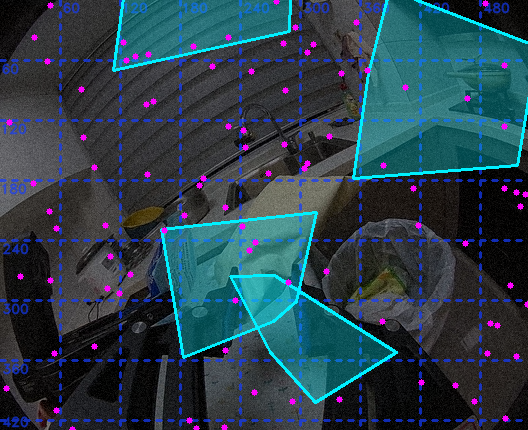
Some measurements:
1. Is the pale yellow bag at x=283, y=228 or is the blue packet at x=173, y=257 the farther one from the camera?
The blue packet
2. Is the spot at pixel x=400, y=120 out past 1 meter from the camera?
No
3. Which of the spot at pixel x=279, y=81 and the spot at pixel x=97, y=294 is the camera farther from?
The spot at pixel x=279, y=81
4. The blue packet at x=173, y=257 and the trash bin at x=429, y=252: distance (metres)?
0.424 meters
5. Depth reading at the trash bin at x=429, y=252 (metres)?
0.302 meters
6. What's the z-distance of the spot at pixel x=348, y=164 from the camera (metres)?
0.596 meters
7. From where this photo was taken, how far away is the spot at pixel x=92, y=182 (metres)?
1.016 meters
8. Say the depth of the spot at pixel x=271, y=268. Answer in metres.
0.109 meters
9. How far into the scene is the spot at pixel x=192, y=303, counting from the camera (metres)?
0.526 meters
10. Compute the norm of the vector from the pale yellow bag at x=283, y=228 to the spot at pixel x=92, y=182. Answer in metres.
1.532 meters
